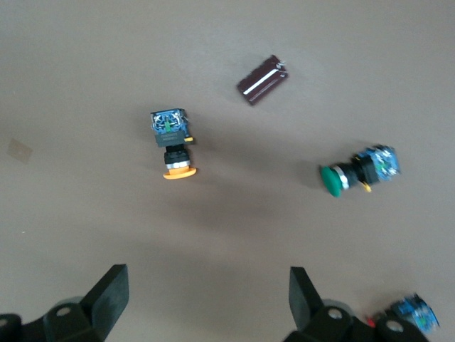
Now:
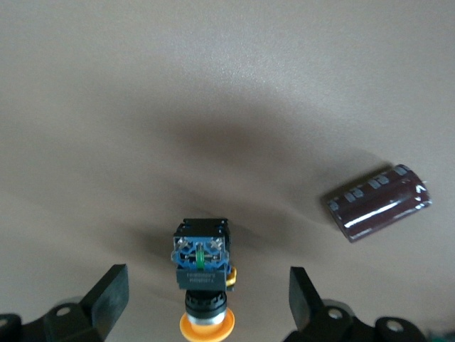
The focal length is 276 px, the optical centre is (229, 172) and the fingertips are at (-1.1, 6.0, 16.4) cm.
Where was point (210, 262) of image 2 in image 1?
[173, 127]
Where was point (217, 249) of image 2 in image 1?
[176, 118]
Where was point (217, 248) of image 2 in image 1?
[176, 117]
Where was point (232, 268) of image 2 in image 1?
[189, 135]
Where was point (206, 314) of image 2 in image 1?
[175, 160]
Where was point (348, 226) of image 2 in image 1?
[246, 93]
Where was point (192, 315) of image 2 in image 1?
[168, 163]
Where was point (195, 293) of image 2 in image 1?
[167, 148]
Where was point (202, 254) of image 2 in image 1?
[168, 123]
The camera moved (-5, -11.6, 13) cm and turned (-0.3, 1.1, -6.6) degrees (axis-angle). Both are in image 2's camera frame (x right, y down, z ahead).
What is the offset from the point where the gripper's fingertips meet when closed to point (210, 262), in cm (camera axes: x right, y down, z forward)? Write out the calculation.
Match in image 1: (173, 127)
Lens distortion: small
With the camera's turn undone = (173, 127) rotated by (0.3, -1.1, 6.6) degrees = (173, 119)
Disparity in y = 119 - 262 = -143 px
Pixels from centre = 119 - 172 = -53 px
Depth = (focal length * move down - pixels from centre * move ahead) / disparity = (276 * (-11.6) - (-53) * 13) / (-143) = (-3201.6 - (-689)) / (-143) = -2512.6 / (-143) = 17.6 cm
Right of the camera = (x - centre x) * depth / focal length = (210 - 229) * 17.6 / 276 = -1.2 cm
Down from the camera = (y - centre y) * depth / focal length = (262 - 172) * 17.6 / 276 = 5.7 cm
From the fingertips = (right, down, depth) - fingertips = (-1.2, 5.7, 17.6) - (-1.1, 6.0, 16.4) = (-0.1, -0.3, 1.2) cm
If I closed now, would that point be between the fingertips? maybe
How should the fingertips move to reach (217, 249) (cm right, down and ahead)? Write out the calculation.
Match in image 1: (176, 118)
Lens distortion: small
With the camera's turn undone = (176, 118) rotated by (0.3, -1.1, 6.6) degrees = (177, 110)
Disparity in y = 110 - 249 = -139 px
Pixels from centre = 110 - 172 = -62 px
Depth = (focal length * move down - pixels from centre * move ahead) / disparity = (276 * (-11.6) - (-62) * 13) / (-139) = (-3201.6 - (-806)) / (-139) = -2395.6 / (-139) = 17.2 cm
Right of the camera = (x - centre x) * depth / focal length = (217 - 229) * 17.2 / 276 = -0.7 cm
Down from the camera = (y - centre y) * depth / focal length = (249 - 172) * 17.2 / 276 = 4.8 cm
From the fingertips = (right, down, depth) - fingertips = (-0.7, 4.8, 17.2) - (-1.1, 6.0, 16.4) = (0.4, -1.2, 0.8) cm
If I closed now, would that point be between the fingertips? maybe
